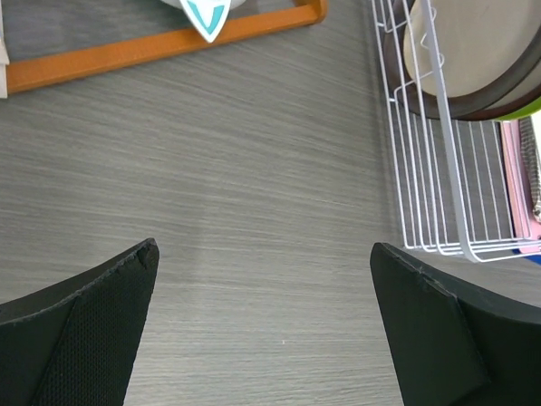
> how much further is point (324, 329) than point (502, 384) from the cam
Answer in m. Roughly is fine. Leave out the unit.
0.31
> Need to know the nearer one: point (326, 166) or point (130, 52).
point (130, 52)
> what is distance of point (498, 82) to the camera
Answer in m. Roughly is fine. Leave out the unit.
0.35
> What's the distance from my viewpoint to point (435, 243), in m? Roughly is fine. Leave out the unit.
0.48
